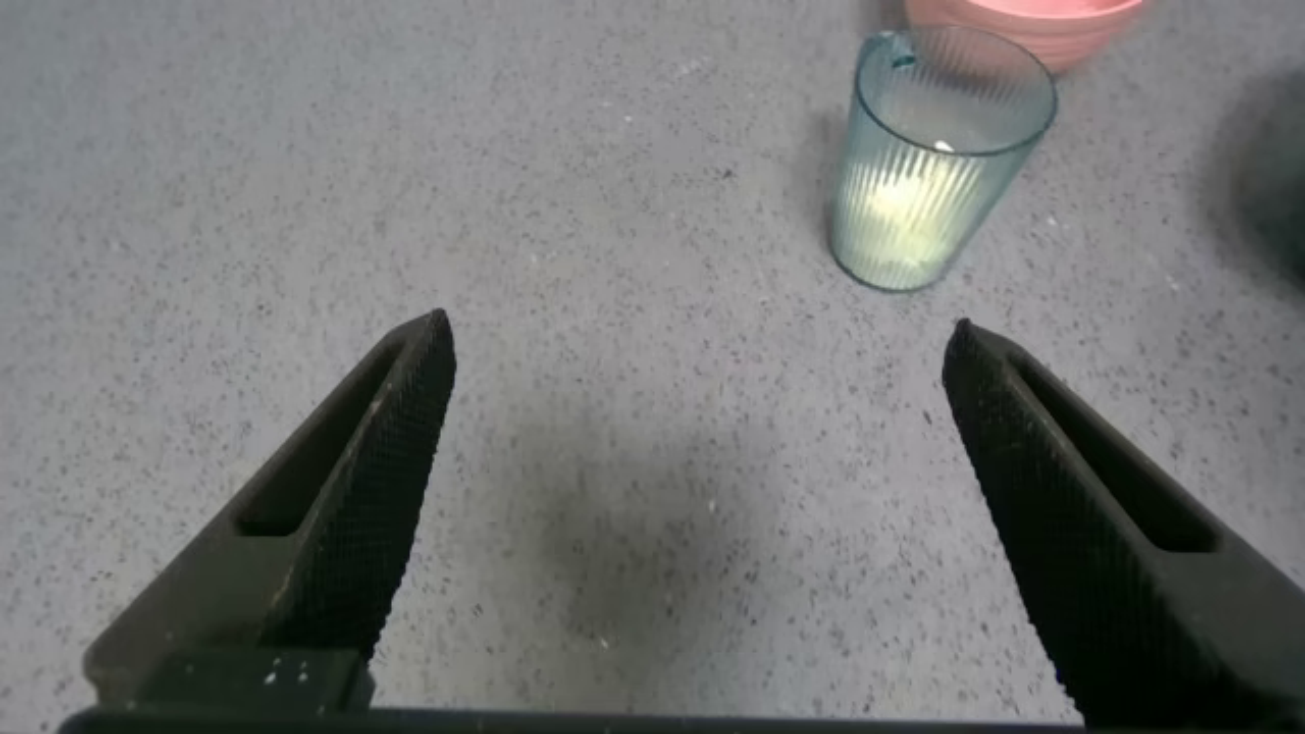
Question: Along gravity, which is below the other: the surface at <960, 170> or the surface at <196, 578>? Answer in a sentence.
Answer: The surface at <960, 170> is lower.

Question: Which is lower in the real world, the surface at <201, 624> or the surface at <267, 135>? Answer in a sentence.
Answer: The surface at <267, 135> is lower.

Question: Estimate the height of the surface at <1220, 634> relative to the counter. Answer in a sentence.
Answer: It's 9.2 inches up.

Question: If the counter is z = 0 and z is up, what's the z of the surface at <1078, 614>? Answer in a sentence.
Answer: Its height is 8.5 inches.

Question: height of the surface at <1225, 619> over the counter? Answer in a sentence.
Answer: Its height is 9.1 inches.

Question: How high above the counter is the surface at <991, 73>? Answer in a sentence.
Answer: Its height is 3.6 inches.

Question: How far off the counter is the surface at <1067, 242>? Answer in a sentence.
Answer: Its height is 0.0 inches.

